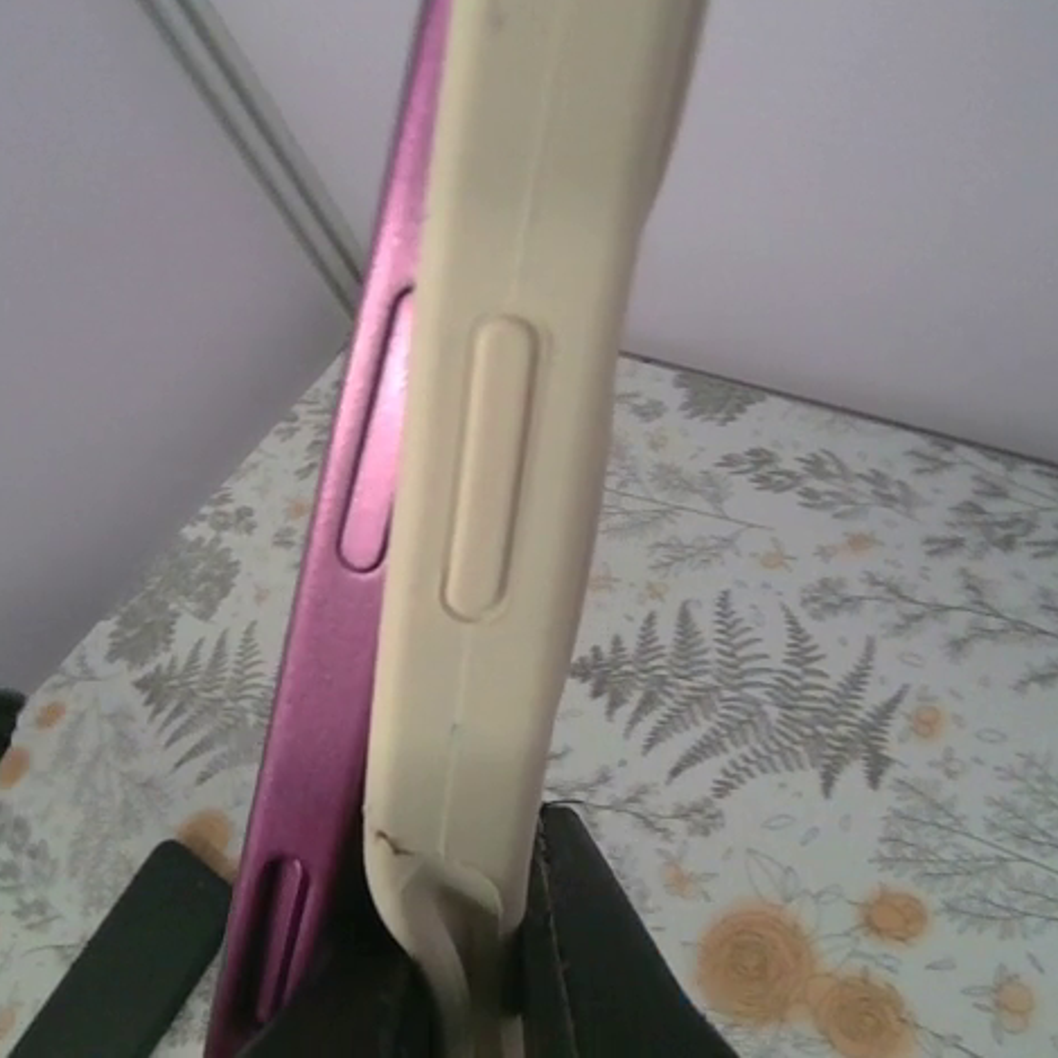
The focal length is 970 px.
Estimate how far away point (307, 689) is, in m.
0.06
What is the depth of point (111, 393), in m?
0.68
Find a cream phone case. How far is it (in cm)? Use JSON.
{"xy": [571, 43], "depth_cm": 4.7}
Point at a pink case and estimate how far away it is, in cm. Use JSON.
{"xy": [298, 871], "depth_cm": 6.7}
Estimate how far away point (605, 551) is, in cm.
51.9
